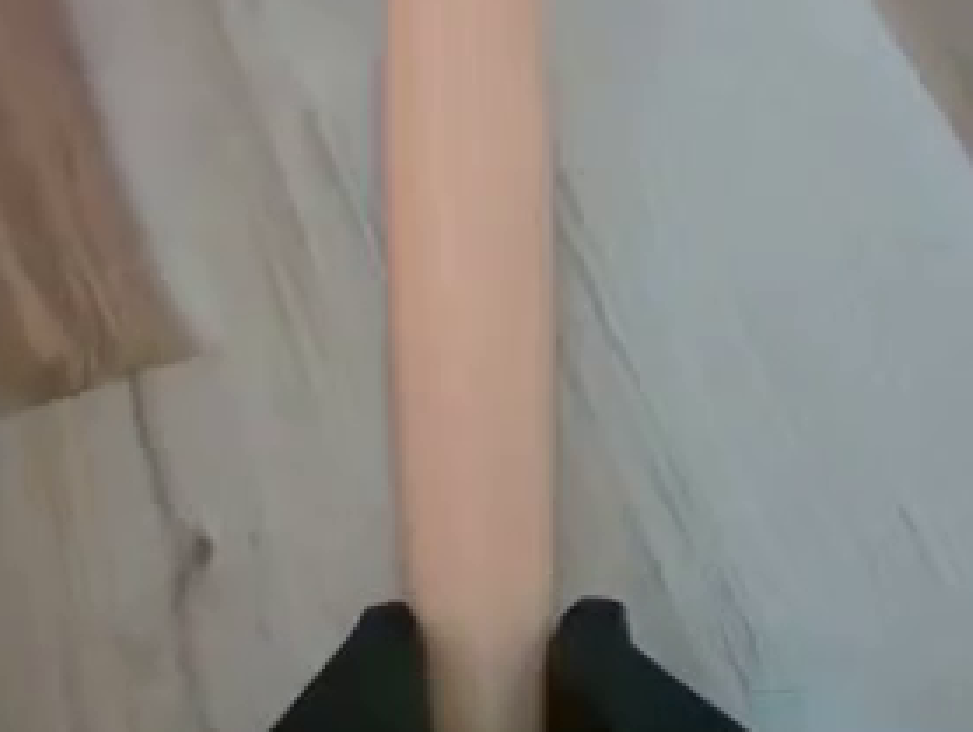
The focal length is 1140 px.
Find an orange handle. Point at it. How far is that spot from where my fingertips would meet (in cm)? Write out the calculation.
Where the fingertips would meet: at (478, 660), depth: about 10.9 cm
Orange handle: at (467, 358), depth: about 10.6 cm
Ahead = object depth - fingertip depth = 10.6 - 10.9 = -0.3 cm
Right of the fingertips: about -0.1 cm
Down from the fingertips: about -2.9 cm
Straight-line distance = sqrt(ahead^2 + right^2 + down^2) = sqrt((-0.3)^2 + (-0.1)^2 + (-2.9)^2) = 2.9 cm
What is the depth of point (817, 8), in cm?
12.1
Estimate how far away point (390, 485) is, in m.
0.11
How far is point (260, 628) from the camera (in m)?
0.10
